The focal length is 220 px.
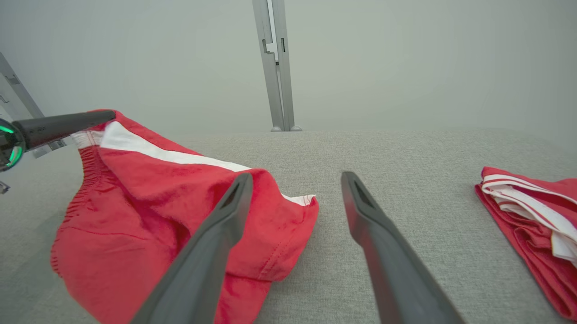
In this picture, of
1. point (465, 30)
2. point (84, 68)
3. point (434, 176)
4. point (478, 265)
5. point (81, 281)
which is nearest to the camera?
point (81, 281)

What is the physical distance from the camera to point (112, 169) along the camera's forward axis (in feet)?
0.683

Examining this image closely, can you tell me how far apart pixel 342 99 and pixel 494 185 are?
0.491 metres

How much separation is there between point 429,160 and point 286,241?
0.822 ft

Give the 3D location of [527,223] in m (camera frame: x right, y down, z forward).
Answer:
(0.224, 0.058, 0.197)

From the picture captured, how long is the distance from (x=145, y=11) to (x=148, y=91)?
0.241 m

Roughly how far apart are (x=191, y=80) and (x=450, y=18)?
0.720m

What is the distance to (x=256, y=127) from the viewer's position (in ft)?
2.487

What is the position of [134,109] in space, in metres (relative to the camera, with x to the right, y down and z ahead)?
(-0.556, -0.188, 0.792)

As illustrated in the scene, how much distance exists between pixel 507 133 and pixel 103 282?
57.9 cm

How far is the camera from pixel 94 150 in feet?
0.724

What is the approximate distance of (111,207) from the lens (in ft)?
0.614

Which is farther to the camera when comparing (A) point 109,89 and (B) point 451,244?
(A) point 109,89

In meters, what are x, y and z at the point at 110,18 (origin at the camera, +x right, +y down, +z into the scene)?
(-0.521, -0.421, 0.623)

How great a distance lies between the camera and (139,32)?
63.6cm

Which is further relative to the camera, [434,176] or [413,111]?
[413,111]

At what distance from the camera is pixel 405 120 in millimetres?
667

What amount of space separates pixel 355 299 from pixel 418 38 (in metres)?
0.621

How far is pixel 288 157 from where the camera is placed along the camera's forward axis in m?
0.342

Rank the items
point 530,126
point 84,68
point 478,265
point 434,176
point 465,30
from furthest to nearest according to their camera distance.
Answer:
point 84,68 → point 530,126 → point 465,30 → point 434,176 → point 478,265

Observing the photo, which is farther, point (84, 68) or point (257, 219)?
point (84, 68)

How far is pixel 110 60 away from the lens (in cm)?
69.8

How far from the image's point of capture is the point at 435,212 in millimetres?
233
